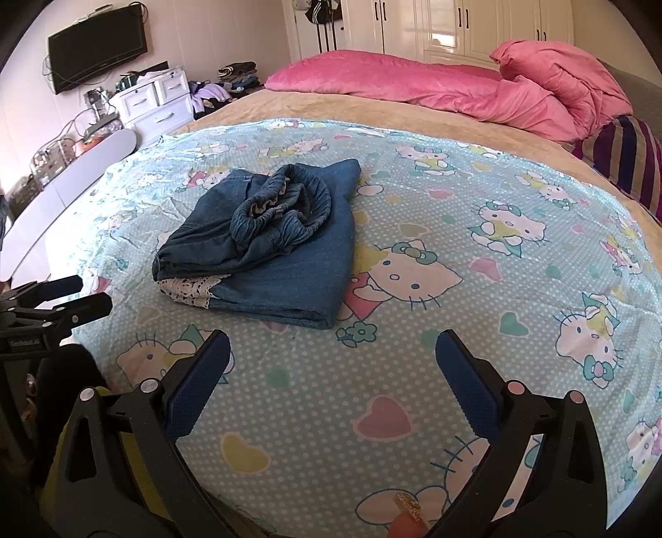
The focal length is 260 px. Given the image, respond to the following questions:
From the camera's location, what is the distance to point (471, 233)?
246 millimetres

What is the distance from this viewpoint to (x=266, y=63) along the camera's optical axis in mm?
2274

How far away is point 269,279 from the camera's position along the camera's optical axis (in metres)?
0.209

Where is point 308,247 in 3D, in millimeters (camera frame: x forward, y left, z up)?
(230, 20, 15)

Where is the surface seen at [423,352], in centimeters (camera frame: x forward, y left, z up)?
(15.9, -6.4, -6.1)

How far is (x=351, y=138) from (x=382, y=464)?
1.624ft

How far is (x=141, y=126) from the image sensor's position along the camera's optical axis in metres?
1.100

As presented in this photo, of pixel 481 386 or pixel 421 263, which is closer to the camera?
pixel 481 386

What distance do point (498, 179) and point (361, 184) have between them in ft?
0.734

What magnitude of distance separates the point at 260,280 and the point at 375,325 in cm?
10.0

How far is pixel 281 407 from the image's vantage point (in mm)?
144

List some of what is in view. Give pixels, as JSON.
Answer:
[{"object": "wall television", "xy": [97, 45]}]

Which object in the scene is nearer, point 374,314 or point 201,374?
point 201,374

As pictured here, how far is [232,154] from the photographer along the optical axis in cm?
46.2

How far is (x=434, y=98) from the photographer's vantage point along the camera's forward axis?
63.6cm

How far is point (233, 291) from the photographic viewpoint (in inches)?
7.57

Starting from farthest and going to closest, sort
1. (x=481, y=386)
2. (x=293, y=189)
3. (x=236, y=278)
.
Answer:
(x=293, y=189), (x=236, y=278), (x=481, y=386)

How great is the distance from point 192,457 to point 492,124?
0.906 meters
